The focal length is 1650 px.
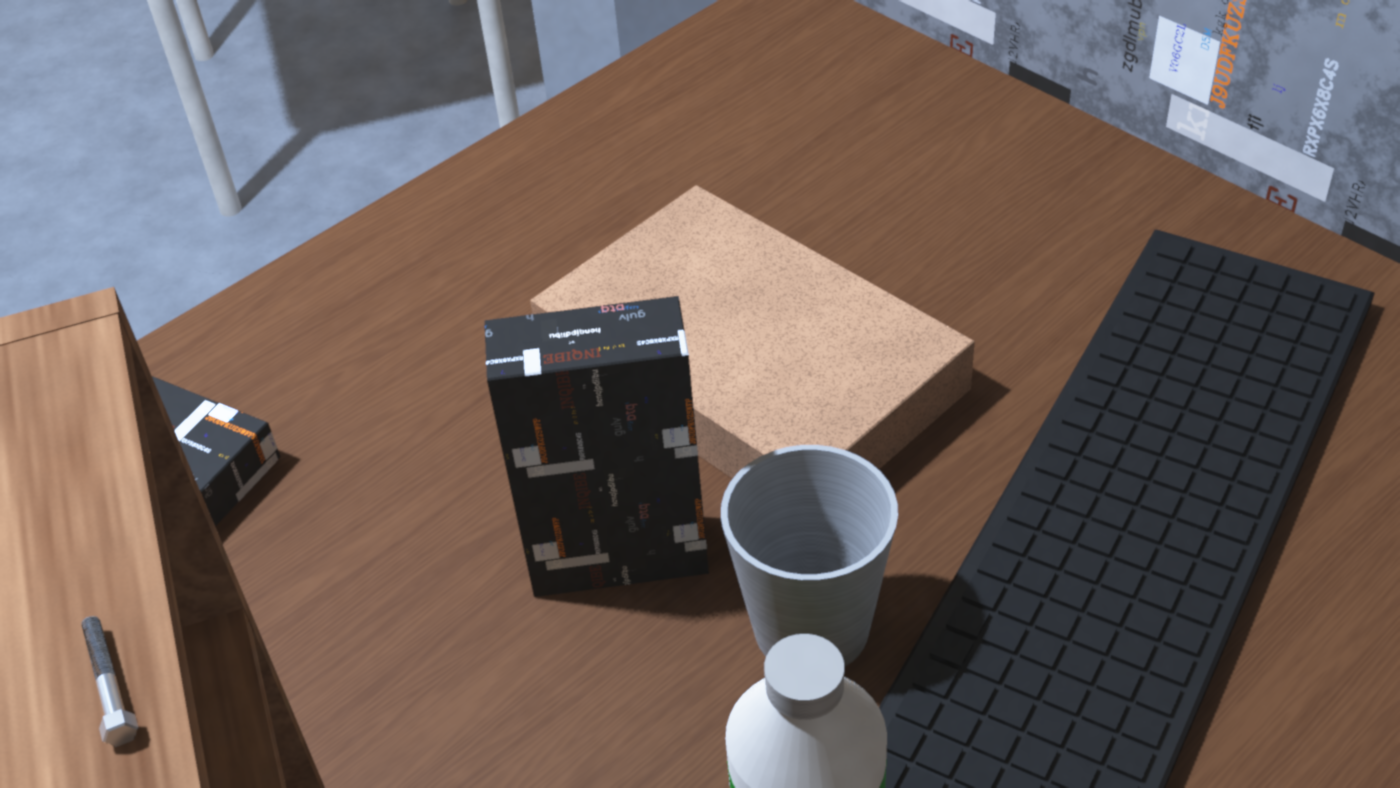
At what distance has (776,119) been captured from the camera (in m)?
1.119

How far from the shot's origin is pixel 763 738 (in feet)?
2.080

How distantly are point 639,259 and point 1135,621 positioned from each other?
0.354 m

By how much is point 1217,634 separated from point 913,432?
0.645 ft

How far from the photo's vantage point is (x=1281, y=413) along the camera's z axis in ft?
2.895

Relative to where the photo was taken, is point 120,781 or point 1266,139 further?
point 1266,139

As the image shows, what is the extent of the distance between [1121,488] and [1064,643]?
103 mm

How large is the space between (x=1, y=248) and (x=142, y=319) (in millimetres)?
266

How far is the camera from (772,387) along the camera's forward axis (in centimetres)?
88.7

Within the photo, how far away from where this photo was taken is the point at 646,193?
1072 millimetres

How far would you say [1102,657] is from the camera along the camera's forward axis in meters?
0.779

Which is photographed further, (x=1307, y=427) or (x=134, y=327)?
(x=134, y=327)

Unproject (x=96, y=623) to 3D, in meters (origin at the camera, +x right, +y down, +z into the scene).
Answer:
(-0.158, 0.060, 0.434)

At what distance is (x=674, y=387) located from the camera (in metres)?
0.751

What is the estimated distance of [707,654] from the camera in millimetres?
815

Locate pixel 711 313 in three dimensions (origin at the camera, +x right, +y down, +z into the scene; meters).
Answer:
(0.006, -0.045, 0.931)

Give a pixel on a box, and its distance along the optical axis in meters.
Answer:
(599, 443), 0.771 meters

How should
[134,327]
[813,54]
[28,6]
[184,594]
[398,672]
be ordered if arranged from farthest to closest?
[28,6]
[134,327]
[813,54]
[398,672]
[184,594]

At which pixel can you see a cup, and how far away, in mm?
(810, 534), 817 mm
